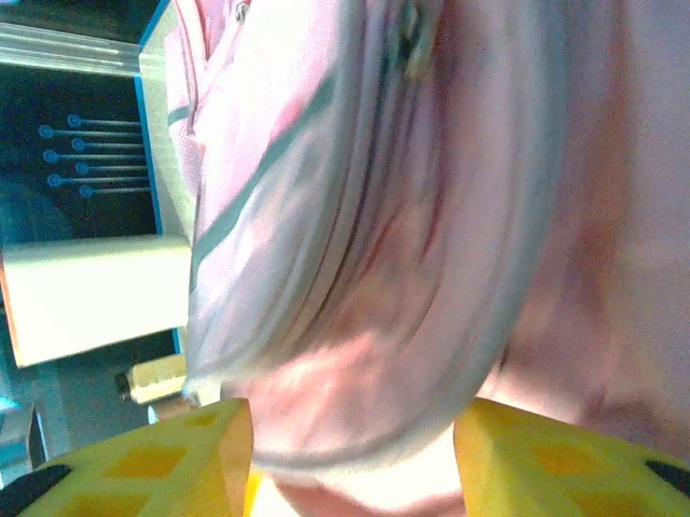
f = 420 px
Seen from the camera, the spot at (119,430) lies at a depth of 69.7 centimeters.
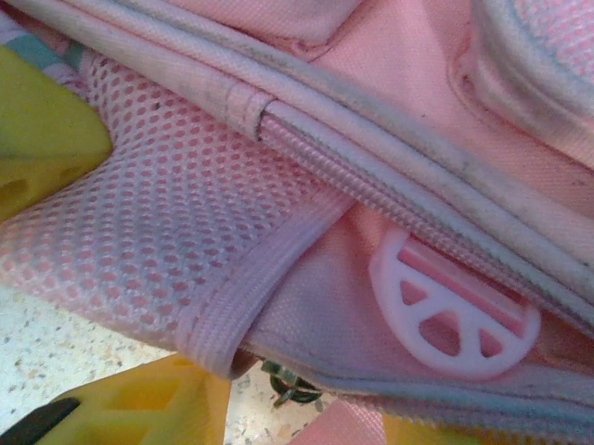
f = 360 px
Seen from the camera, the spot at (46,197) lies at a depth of 7.6 centimeters.
